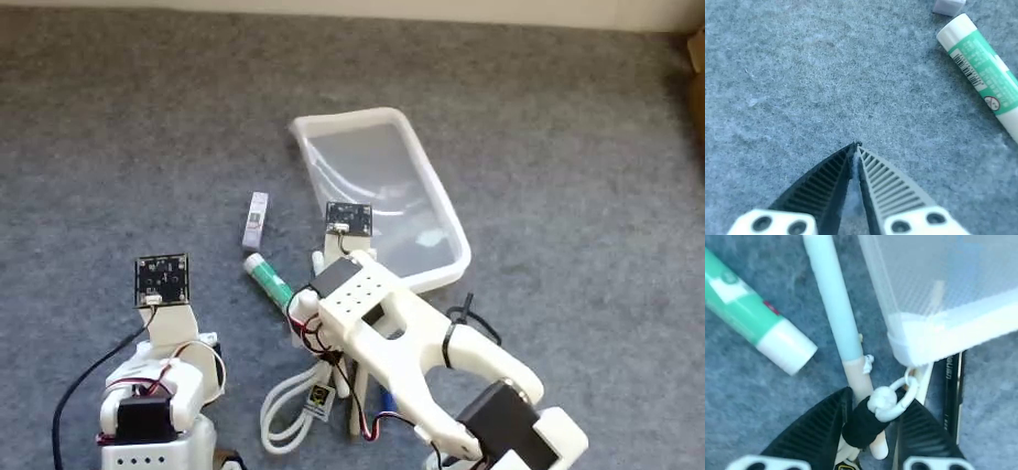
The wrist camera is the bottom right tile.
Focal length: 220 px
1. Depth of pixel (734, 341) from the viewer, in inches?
4.8 in
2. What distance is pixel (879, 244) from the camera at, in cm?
9.8 cm
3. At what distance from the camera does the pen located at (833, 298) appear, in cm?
10.1 cm
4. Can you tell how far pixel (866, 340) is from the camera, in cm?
11.7 cm
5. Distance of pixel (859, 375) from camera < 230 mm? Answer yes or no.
Yes
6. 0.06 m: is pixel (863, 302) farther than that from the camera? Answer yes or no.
Yes
